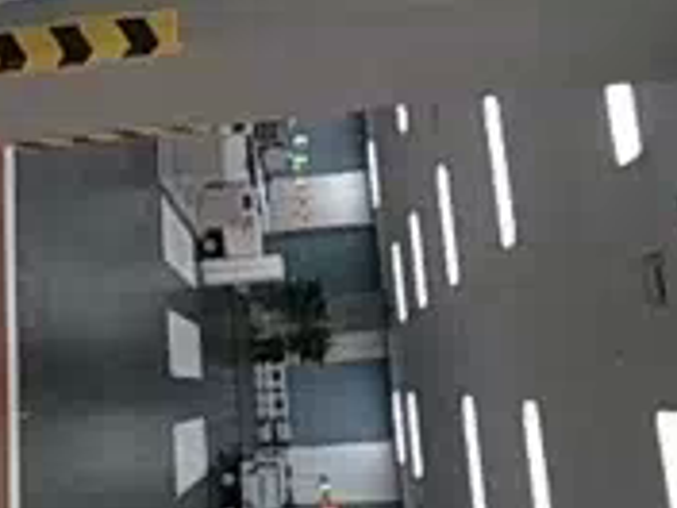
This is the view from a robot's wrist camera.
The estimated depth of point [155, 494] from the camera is 562.3 centimeters.
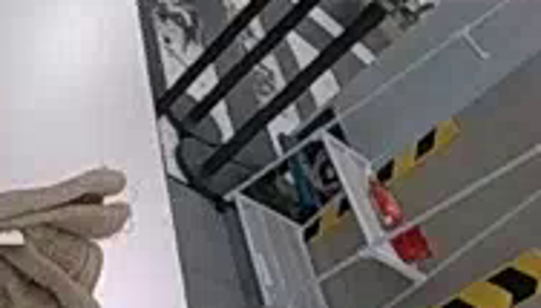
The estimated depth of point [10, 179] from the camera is 42.8 centimeters.
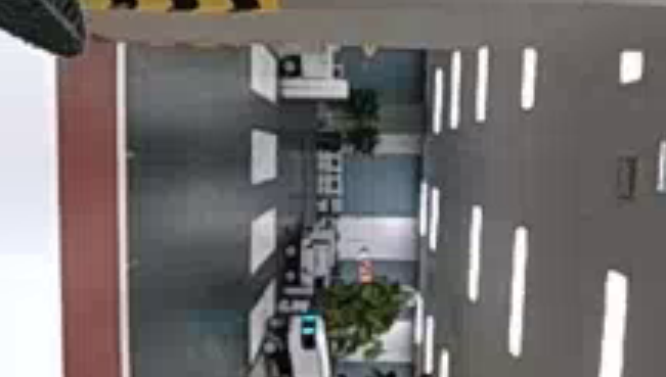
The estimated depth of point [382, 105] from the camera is 1337.3 centimeters.
